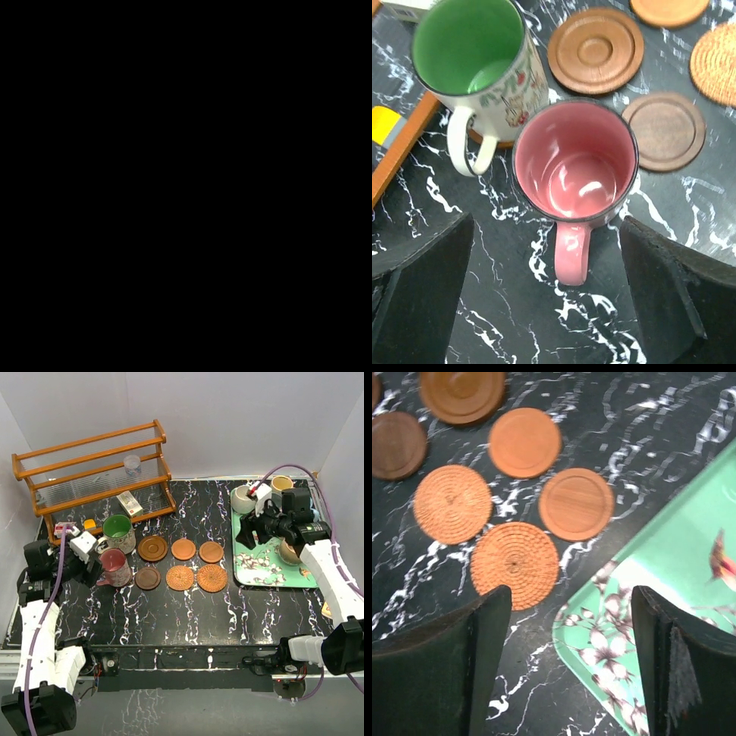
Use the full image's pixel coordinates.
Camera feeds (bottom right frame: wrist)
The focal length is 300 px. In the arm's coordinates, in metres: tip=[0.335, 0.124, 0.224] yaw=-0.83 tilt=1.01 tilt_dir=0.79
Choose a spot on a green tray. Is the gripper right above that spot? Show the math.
Green tray: pixel (685, 546)
Going straight down, the gripper lands at: (588, 592)
Gap right in the image ~ 0.114 m
Gap up in the image ~ 0.053 m
Image right, in the arm's axes = (cos(yaw), sin(yaw)) = (cos(-0.83), sin(-0.83)) = (0.675, -0.738)
Image up, in the arm's axes = (-sin(yaw), cos(yaw)) = (0.738, 0.675)
Move = gap right * image right + gap up * image up = 0.114 * (0.675, -0.738) + 0.053 * (0.738, 0.675) = (0.116, -0.048) m
Target = tip + move = (0.335, 0.124) + (0.116, -0.048) = (0.451, 0.076) m
Length of the move = sqrt(0.116**2 + (-0.048)**2) = 0.126 m
Lined up (within 0.02 m)? 0.126 >= 0.02, so no
